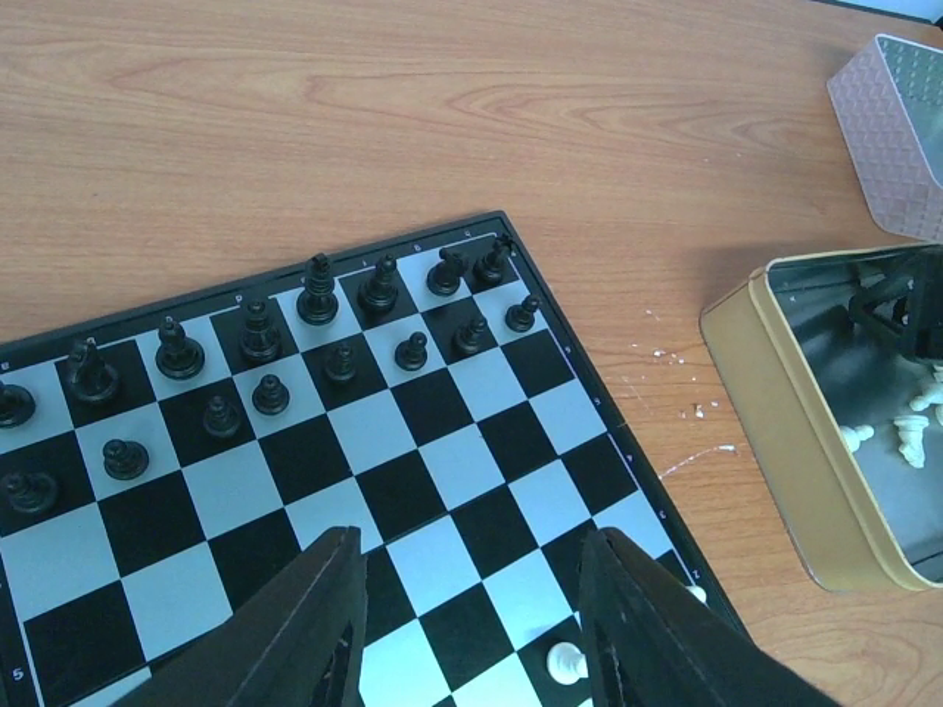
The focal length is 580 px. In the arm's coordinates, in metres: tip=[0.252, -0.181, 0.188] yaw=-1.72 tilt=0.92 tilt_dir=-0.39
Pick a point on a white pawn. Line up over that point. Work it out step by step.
White pawn: pixel (911, 426)
Spot straight below the gripper: (354, 607)
Offset right in the picture ≈ 0.338 m
Offset up in the picture ≈ 0.107 m
Picture right, in the arm's axes = (cos(yaw), sin(yaw)) = (cos(-1.72), sin(-1.72)) = (-0.149, -0.989)
Picture up, in the arm's axes = (-sin(yaw), cos(yaw)) = (0.989, -0.149)
Move = offset right × picture right + offset up × picture up = 0.338 × (-0.149, -0.989) + 0.107 × (0.989, -0.149) = (0.055, -0.350) m
New position = tip + move = (0.252, -0.181) + (0.055, -0.350) = (0.307, -0.531) m
Distance to move = √(0.055² + (-0.350)²) = 0.354 m
Lined up already (within 0.02 m)? 0.354 ≥ 0.02, so no
